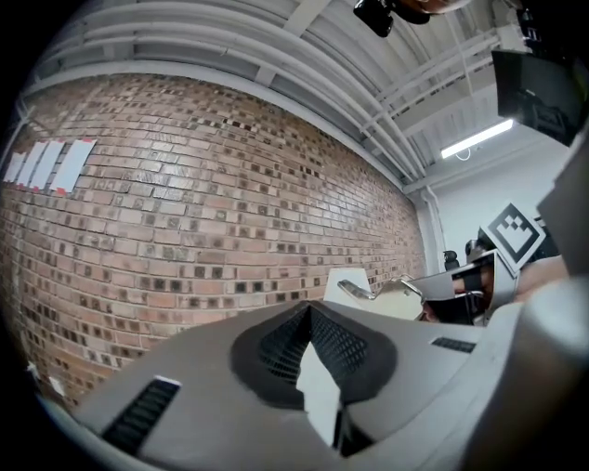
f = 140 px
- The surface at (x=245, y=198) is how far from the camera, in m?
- Roughly 0.626 m
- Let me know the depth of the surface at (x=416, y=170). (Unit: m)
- Roughly 1.687 m
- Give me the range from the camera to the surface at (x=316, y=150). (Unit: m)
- Roughly 0.967 m
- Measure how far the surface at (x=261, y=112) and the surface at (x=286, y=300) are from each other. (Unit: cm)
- Roughly 117.8 cm
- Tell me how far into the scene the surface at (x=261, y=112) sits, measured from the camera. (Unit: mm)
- Roughly 767 mm
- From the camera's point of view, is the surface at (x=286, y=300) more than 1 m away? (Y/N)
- N
